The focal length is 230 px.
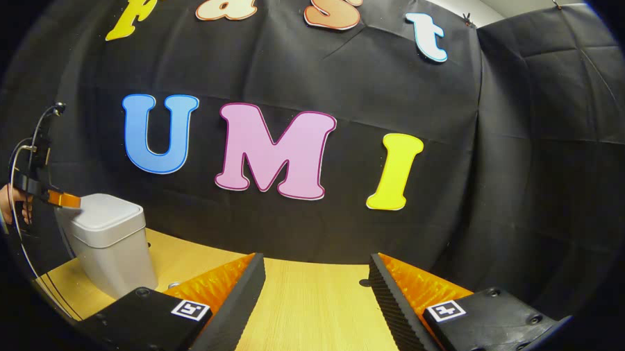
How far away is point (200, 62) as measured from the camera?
2.020ft

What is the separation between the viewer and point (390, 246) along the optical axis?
0.869m

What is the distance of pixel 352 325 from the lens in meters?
0.521

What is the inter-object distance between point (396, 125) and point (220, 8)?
85.3 centimetres

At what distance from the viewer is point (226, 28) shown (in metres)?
0.590

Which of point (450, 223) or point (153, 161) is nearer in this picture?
point (153, 161)

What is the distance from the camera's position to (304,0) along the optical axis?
0.590 m

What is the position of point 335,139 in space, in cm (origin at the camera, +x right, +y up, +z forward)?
(7.4, 13.2, 72.0)

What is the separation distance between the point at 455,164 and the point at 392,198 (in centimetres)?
32.1

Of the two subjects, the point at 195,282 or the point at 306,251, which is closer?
the point at 195,282

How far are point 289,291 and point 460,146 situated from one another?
905 millimetres

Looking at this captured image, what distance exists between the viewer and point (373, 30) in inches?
24.85

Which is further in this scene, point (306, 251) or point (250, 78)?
point (306, 251)

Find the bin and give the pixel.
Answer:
(110, 246)

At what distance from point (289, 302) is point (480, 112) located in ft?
3.662

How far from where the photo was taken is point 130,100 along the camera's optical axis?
2.020 feet

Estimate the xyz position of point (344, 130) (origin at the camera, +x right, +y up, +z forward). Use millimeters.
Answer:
(106, 169, 713)

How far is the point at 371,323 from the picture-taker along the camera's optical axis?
528mm
